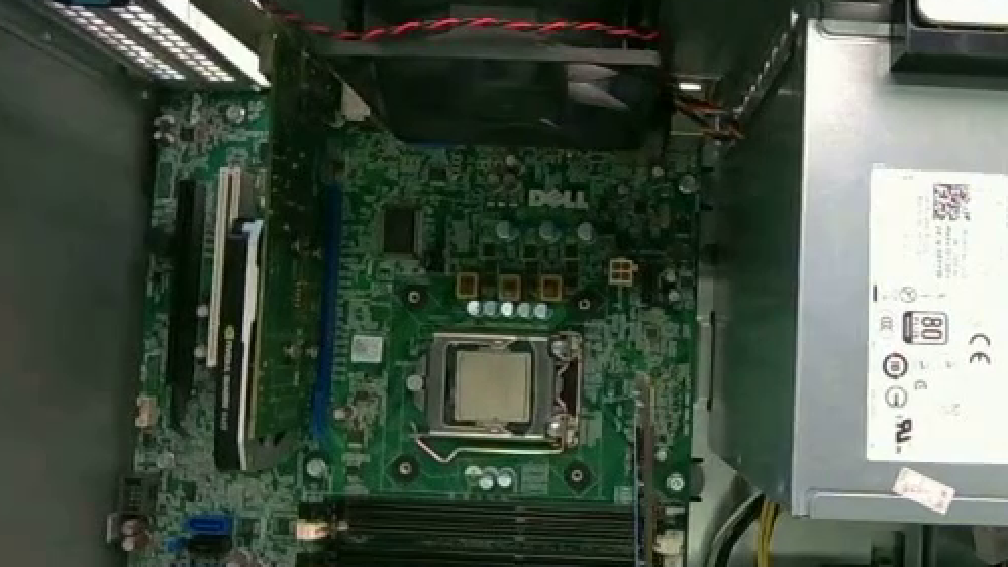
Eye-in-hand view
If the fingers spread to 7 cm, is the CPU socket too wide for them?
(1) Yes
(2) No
(2) No
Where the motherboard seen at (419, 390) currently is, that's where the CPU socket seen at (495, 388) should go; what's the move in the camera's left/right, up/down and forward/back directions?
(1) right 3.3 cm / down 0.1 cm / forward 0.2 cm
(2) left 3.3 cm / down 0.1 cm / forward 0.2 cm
(2) left 3.3 cm / down 0.1 cm / forward 0.2 cm
